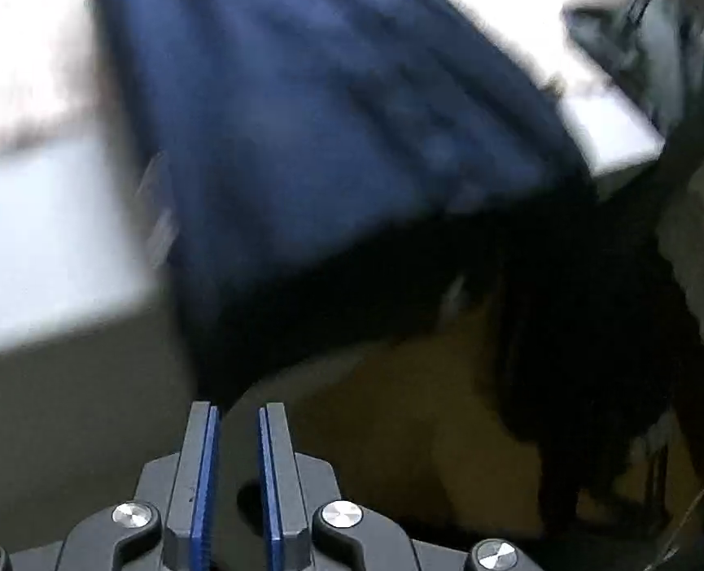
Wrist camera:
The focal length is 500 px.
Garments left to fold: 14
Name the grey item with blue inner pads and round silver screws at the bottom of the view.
A two-jawed gripper

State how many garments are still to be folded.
14 garments

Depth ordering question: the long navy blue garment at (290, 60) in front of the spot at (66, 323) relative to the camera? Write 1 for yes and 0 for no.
0

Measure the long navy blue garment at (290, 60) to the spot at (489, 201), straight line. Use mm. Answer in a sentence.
A string stretched from the long navy blue garment at (290, 60) to the spot at (489, 201) would measure 107 millimeters.

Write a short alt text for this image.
Gripper jaws in front of navy cloth draped over a white edge.

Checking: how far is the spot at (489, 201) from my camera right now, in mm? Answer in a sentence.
In this image, the depth of the spot at (489, 201) is roughly 219 millimeters.

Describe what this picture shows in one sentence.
A blurry view past a robot gripper's two jaws shows dark navy fabric hanging over the edge of a white surface, with a dim, shadowy area below.

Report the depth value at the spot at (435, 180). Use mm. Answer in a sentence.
The range from the camera to the spot at (435, 180) is 203 millimeters.

